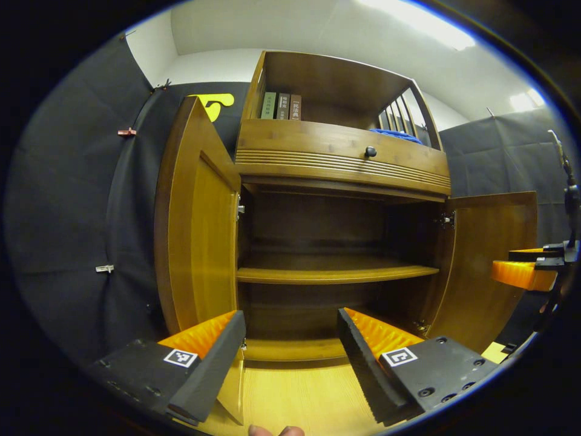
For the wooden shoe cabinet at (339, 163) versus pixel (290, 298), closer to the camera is the wooden shoe cabinet at (339, 163).
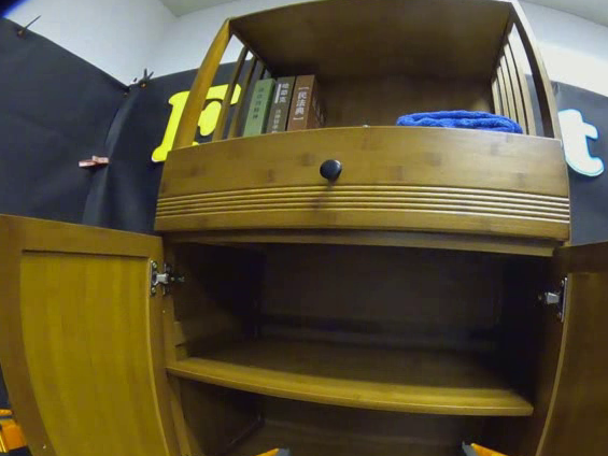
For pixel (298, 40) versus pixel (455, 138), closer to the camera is pixel (455, 138).
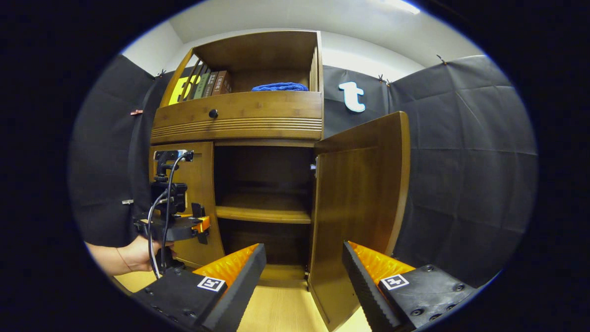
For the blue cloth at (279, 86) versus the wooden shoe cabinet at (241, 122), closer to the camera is the wooden shoe cabinet.
